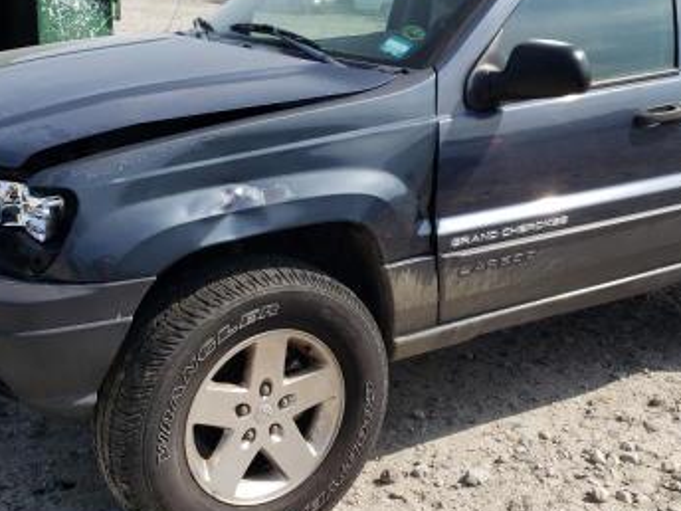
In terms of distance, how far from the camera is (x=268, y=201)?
9.77 ft

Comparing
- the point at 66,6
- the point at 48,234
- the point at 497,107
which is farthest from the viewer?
the point at 66,6

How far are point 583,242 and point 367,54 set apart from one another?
1.01m

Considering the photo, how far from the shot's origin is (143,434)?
291 centimetres

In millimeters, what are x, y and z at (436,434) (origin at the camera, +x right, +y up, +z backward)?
(360, -669, -3989)

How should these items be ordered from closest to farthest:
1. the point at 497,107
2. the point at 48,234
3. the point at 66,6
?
the point at 48,234 → the point at 497,107 → the point at 66,6

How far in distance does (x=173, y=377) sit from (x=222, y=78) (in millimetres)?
938

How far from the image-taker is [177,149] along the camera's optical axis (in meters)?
2.88

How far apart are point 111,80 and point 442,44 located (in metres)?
1.04

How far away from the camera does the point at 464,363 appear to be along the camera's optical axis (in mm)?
4598

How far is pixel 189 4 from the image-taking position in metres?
27.4

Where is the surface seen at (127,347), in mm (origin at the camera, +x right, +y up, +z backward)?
(-577, -249, -2935)

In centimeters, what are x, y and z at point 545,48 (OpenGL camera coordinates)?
(62, 63, -320)

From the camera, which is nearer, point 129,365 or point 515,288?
point 129,365

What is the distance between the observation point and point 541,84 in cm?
322

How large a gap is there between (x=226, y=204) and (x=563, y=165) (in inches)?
49.7

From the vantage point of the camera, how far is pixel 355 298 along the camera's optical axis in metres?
3.21

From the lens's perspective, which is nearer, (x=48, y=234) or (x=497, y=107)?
(x=48, y=234)

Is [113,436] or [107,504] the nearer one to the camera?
[113,436]

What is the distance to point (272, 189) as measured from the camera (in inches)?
118

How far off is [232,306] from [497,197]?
3.33 ft

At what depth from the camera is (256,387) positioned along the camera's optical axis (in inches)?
122

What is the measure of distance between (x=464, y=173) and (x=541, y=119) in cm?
35
